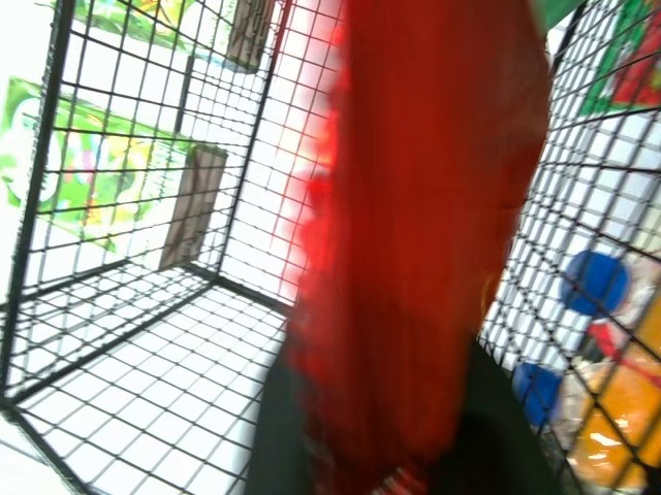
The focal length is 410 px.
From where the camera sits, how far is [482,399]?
6.2 centimetres

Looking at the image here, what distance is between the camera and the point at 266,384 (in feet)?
0.209

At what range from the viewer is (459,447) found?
59 mm
